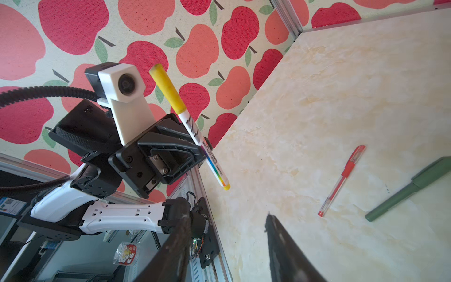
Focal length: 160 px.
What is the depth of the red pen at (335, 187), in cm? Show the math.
True size ≈ 15.3 cm
Endpoints: (319, 215), (362, 145)
Apparent size = √((362 - 319)² + (215 - 145)²) = 82 px
Depth = focal length · true size / apparent size = 160 · 15.3 / 82 = 29.9 cm
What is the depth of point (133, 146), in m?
0.161
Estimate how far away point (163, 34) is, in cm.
54.1
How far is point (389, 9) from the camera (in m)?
0.420
